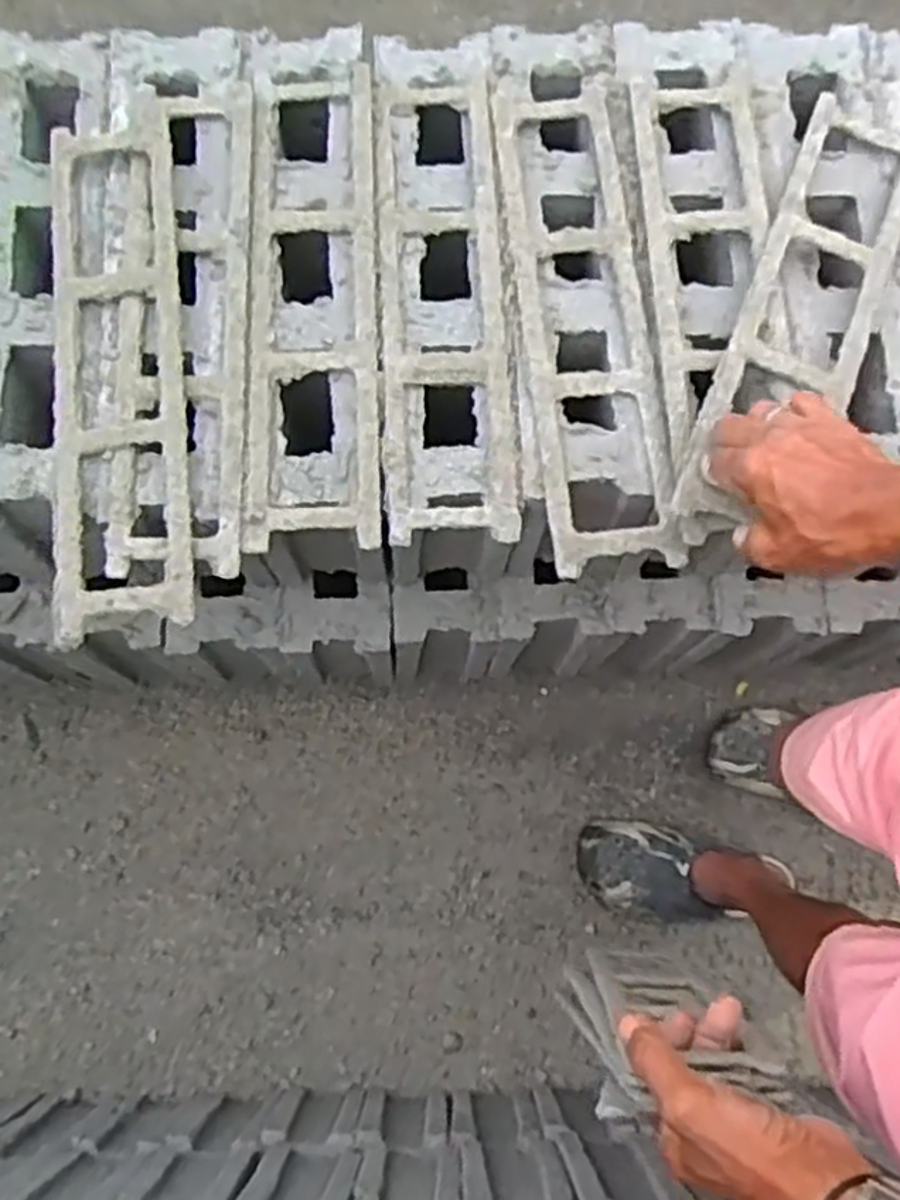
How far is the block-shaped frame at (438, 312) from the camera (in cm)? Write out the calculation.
Edge pixels: (435, 89), (452, 529)
Real size ~ 32.1 cm
Size in pixels = sqrt((452 - 435)**2 + (529 - 89)**2) = 440 px
Focal length ~ 940 px
Distance from the camera = focal length * real size / size in pixels = 940 * 32.1 / 440 = 68.6 cm
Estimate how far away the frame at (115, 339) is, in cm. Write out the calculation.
Edge pixels: (150, 99), (150, 613)
Real size ~ 35.4 cm
Size in pixels = 613 - 99 = 514 px
Distance from the camera = focal length * real size / size in pixels = 940 * 35.4 / 514 = 64.7 cm
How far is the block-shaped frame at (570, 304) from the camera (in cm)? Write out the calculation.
Edge pixels: (528, 83), (604, 557)
Real size ~ 34.3 cm
Size in pixels = sqrt((604 - 528)**2 + (557 - 83)**2) = 480 px
Distance from the camera = focal length * real size / size in pixels = 940 * 34.3 / 480 = 67.2 cm
